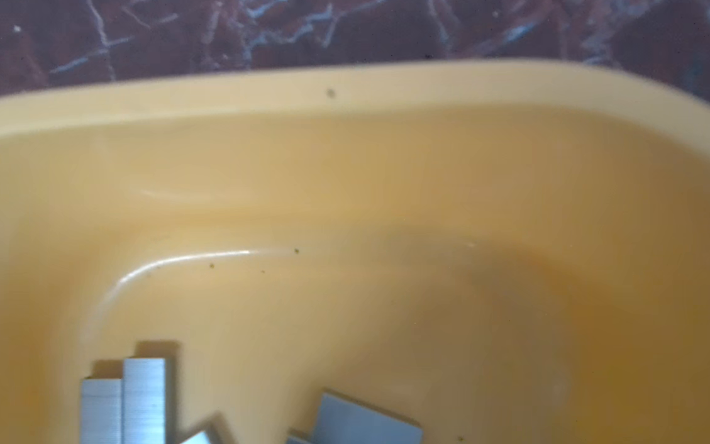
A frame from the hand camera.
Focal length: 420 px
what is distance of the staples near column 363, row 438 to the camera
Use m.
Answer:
About 0.108 m.
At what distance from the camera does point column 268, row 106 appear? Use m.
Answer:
About 0.061 m.
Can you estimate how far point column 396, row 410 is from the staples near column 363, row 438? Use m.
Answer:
About 0.012 m.
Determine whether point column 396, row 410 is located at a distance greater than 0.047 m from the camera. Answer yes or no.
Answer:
Yes.
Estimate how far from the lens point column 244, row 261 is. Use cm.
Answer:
About 11.8 cm.
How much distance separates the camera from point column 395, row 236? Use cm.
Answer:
About 11.9 cm.
